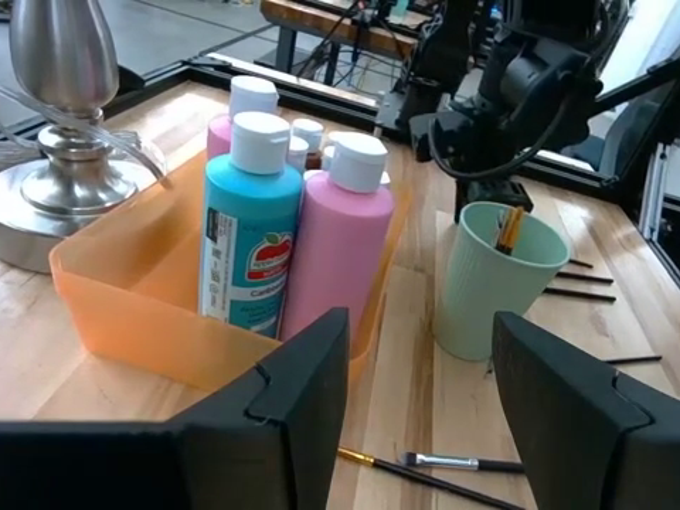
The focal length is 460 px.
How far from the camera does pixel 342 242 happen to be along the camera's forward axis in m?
0.237

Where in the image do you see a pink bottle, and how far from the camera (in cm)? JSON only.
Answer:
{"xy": [343, 233], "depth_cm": 23.3}

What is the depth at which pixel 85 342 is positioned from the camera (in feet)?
0.967

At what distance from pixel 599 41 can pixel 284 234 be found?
309 millimetres

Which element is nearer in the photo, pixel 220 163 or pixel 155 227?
pixel 220 163

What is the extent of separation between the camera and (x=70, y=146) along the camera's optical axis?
334mm

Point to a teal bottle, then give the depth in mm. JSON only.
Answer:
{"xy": [254, 225], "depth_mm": 232}

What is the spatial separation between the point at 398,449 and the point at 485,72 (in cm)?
34.2

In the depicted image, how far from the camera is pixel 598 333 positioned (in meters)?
0.421

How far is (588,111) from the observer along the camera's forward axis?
0.347m

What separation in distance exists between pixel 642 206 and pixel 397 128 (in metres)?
0.399

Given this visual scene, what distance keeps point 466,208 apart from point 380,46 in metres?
1.459

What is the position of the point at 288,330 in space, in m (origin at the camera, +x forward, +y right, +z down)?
(0.290, -0.031, 0.047)

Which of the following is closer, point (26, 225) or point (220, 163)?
point (220, 163)

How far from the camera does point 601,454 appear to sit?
60mm

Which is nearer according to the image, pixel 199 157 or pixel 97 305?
pixel 97 305

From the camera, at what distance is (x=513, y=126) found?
0.355 m

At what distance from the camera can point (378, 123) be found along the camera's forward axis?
71.5 cm

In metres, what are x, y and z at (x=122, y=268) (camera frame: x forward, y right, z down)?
(0.336, -0.152, 0.009)
